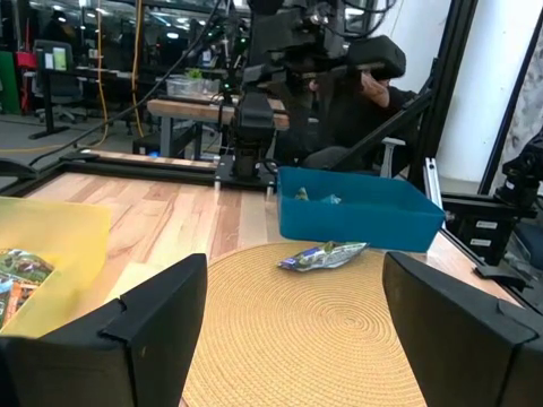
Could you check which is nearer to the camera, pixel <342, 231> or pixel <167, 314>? That would be pixel <167, 314>.
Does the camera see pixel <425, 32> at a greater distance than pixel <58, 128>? no
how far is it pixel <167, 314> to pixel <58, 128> Looks like 4.69 m.
